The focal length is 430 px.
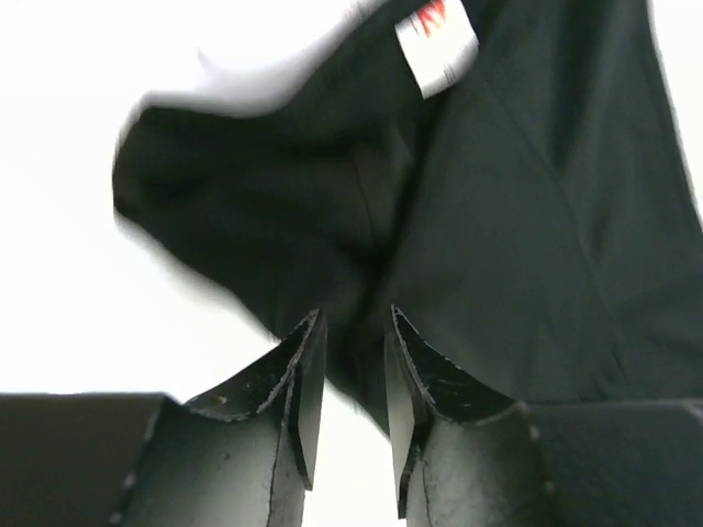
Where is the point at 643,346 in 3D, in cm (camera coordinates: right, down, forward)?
(18.5, 5.3, 27.6)

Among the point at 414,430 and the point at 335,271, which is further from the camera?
the point at 335,271

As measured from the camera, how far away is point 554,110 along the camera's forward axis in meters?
0.193

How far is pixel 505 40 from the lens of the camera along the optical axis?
0.175 m

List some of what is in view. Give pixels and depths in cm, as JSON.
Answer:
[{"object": "black cloth", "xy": [494, 220], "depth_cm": 20.5}]

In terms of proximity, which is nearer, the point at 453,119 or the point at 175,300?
the point at 175,300

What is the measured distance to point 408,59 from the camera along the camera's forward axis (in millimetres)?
163

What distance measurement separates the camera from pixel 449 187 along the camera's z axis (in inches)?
7.54

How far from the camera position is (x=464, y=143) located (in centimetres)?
18.3

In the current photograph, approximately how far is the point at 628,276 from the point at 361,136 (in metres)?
0.187

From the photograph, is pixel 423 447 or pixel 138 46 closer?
pixel 423 447

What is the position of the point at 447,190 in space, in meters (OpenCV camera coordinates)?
(0.040, -0.033, 0.192)

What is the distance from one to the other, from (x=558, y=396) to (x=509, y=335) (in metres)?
0.067

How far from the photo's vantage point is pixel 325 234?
0.173m

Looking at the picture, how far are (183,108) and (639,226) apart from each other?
0.787ft

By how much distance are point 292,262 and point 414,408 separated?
0.327ft

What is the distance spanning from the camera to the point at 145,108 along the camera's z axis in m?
0.136

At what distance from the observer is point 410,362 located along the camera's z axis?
0.321ft
